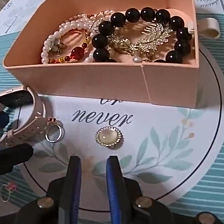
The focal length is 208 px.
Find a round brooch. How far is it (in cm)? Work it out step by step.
Position in the image: (108, 136)
Opposite edges: (106, 147), (112, 126)
Size in the image = sqrt((112 - 106)**2 + (147 - 126)**2) = 22 px
Physical size ~ 1.7 cm
Distance from the camera = focal length * physical size / size in the image = 208 * 1.7 / 22 = 16.1 cm
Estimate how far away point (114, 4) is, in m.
0.228
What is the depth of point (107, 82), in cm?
15.7
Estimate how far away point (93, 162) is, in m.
0.156
